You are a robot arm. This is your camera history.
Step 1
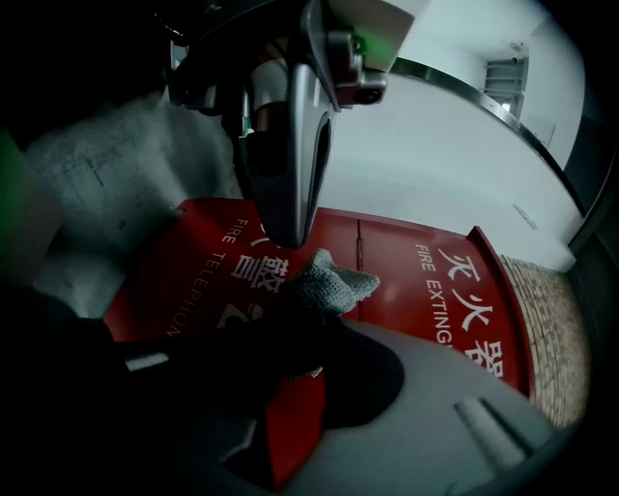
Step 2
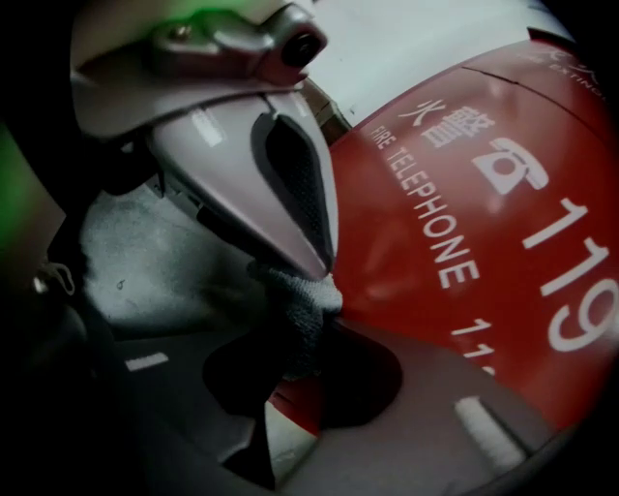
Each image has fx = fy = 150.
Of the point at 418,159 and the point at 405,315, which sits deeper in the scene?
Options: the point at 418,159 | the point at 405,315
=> the point at 418,159
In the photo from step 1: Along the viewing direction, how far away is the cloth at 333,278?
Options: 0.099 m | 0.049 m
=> 0.099 m
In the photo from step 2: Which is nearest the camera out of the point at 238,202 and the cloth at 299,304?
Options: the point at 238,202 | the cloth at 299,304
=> the point at 238,202
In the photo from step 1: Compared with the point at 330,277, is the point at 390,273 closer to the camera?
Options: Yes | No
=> No
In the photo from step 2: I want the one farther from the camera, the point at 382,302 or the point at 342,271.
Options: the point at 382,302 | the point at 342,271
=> the point at 342,271
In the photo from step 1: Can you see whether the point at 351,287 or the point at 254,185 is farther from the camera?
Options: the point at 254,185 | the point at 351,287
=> the point at 351,287
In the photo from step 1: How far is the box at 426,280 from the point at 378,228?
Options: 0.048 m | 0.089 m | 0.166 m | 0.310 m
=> 0.089 m
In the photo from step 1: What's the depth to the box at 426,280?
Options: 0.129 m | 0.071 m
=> 0.129 m
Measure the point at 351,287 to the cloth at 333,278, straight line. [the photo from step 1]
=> 0.015 m
